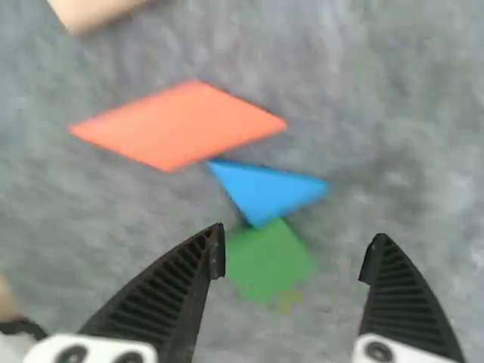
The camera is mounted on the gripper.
If a robot correctly reported which side of the blue triangle at pixel 269,193 the orange parallelogram at pixel 178,125 is on, what did it report, left or right? left
If a robot misplaced the orange parallelogram at pixel 178,125 onto the green square at pixel 269,262's location, which direction in the image fixes it, right or left? left
